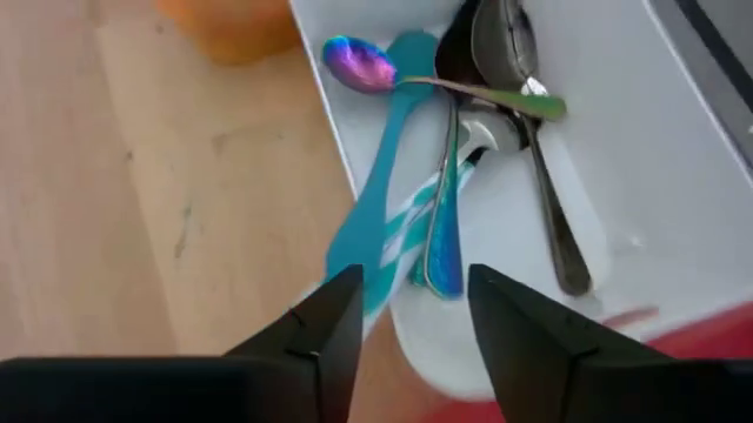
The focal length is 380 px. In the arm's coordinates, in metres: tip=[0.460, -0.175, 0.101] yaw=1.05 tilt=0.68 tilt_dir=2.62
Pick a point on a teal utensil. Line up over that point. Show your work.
Teal utensil: pixel (382, 201)
Going straight down, the gripper lands at: (408, 289)
Gap right in the picture ≈ -0.010 m
Gap up in the picture ≈ 0.035 m
Picture right, in the arm's axes = (cos(yaw), sin(yaw)) = (cos(1.05), sin(1.05)) = (0.498, 0.867)
Picture up, in the arm's axes = (-sin(yaw), cos(yaw)) = (-0.867, 0.498)
Move = gap right × picture right + gap up × picture up = -0.010 × (0.498, 0.867) + 0.035 × (-0.867, 0.498) = (-0.035, 0.009) m
New position = tip + move = (0.460, -0.175) + (-0.035, 0.009) = (0.425, -0.166) m
Distance to move = √((-0.035)² + 0.009²) = 0.036 m
Lined up before the move (within 0.02 m)? 0.036 ≥ 0.02, so no
